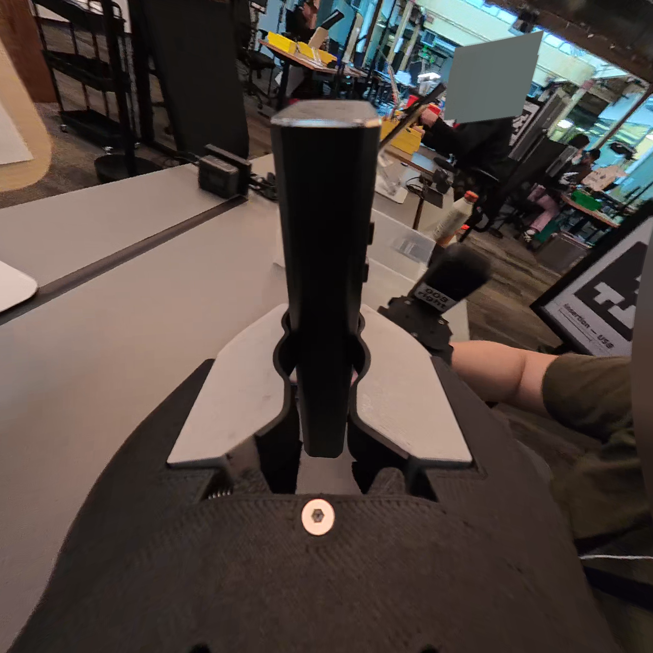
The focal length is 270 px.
In this image, the depth of the spot at 99,295 is roughly 35 cm.
From the lens, the spot at 296,95 is about 397 cm away.
Of the spot at 225,107 and the spot at 616,530, the one with the larger depth is the spot at 225,107.
The distance from the spot at 547,223 to the spot at 296,95 is 400 cm.
The spot at 311,165 sits 6 cm from the camera.
The spot at 547,223 has a depth from the camera of 382 cm.
